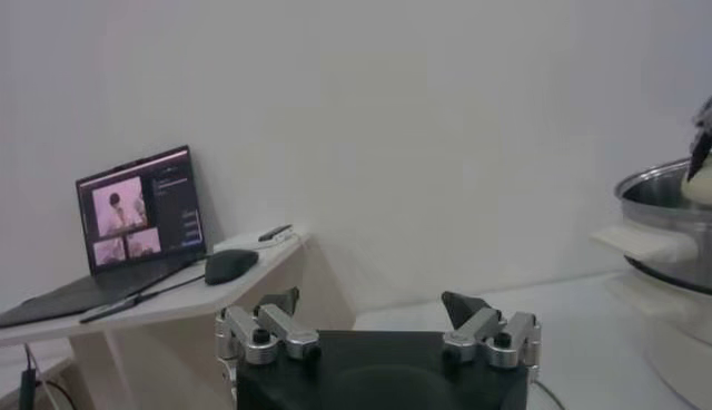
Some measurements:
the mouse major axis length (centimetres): 9
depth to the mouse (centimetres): 58
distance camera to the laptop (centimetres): 89
